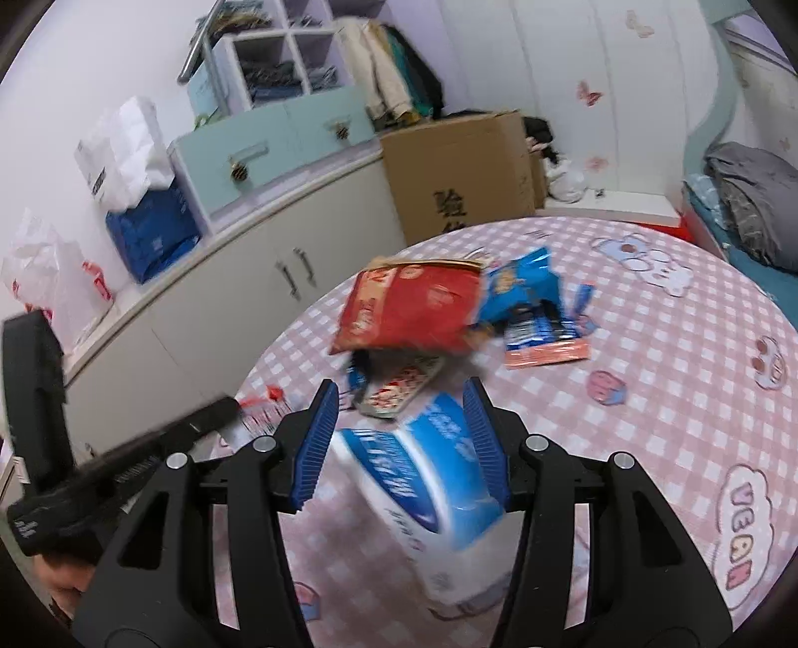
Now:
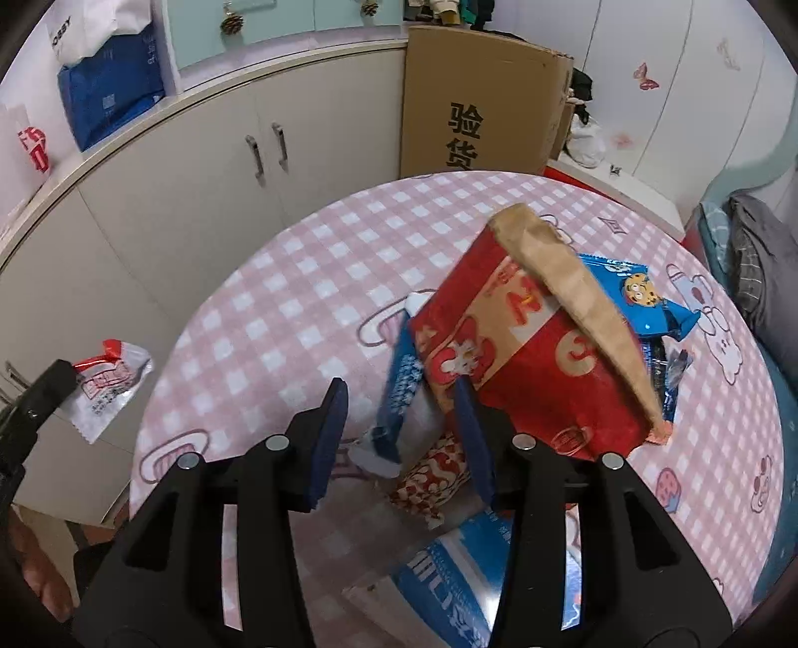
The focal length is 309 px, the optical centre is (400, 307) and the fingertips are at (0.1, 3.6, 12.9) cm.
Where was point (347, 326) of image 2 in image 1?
[339, 369]
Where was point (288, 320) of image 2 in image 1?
[304, 372]
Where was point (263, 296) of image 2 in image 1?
[290, 363]
